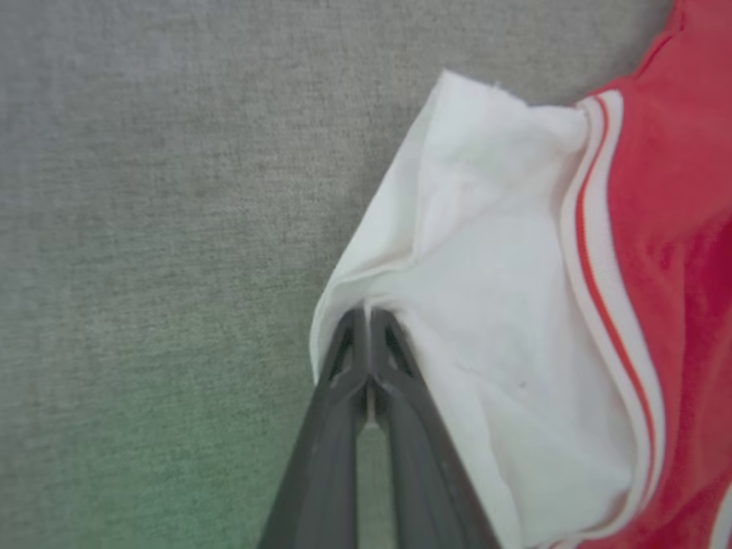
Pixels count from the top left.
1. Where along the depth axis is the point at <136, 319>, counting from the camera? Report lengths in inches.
3.4
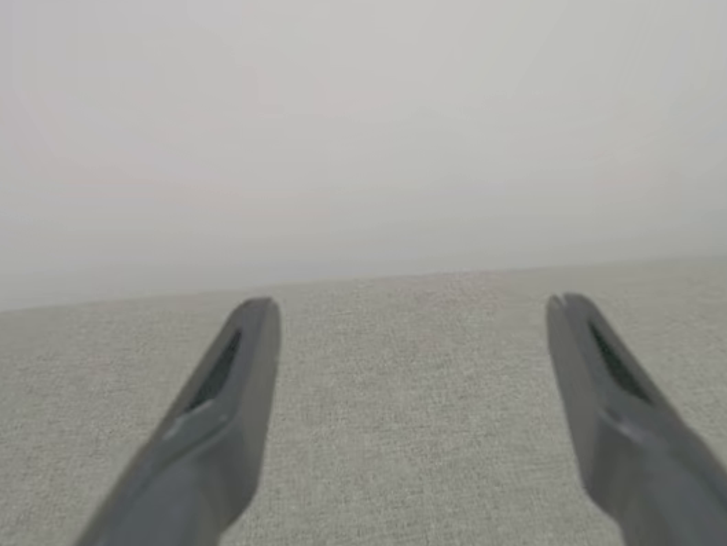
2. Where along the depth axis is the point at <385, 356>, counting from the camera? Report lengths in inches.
13.5
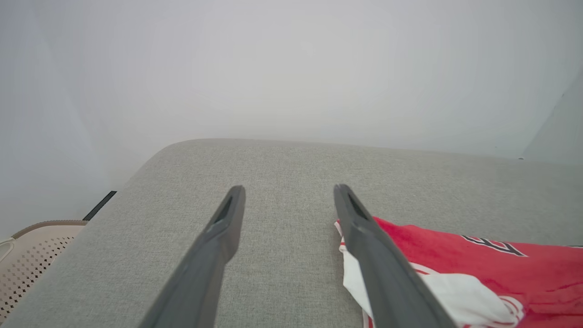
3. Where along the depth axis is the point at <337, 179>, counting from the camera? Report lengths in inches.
13.4
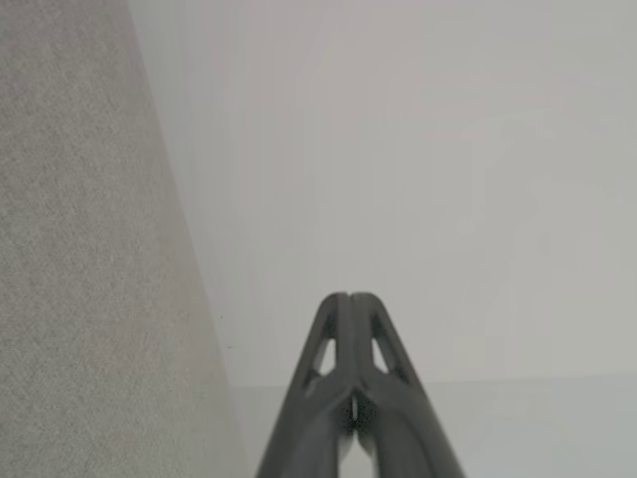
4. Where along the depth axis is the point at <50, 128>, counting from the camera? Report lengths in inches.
8.5
